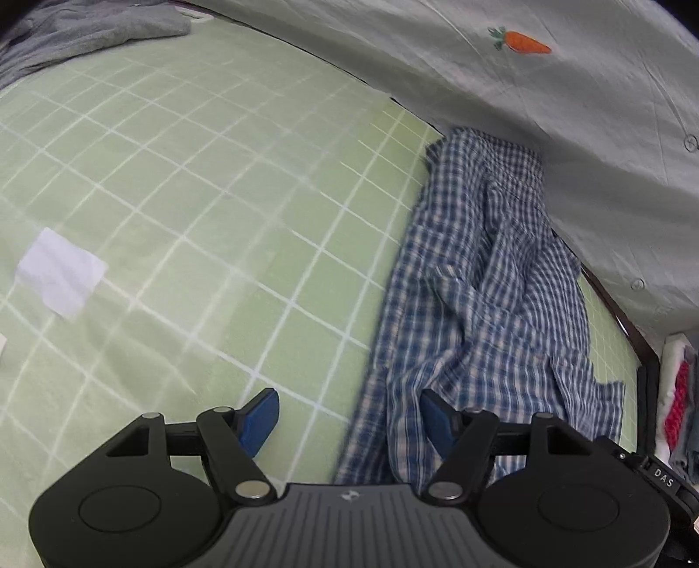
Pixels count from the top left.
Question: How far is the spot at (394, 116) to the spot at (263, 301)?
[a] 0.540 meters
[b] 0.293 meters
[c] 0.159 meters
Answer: [b]

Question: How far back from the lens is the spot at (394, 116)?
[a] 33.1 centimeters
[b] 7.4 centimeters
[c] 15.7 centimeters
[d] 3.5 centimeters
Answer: [a]

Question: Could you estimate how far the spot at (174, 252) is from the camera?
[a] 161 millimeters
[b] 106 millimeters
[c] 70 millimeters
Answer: [a]

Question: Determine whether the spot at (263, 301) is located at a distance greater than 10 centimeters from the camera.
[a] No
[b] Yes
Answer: [b]

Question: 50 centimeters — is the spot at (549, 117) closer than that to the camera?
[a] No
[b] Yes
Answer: [b]

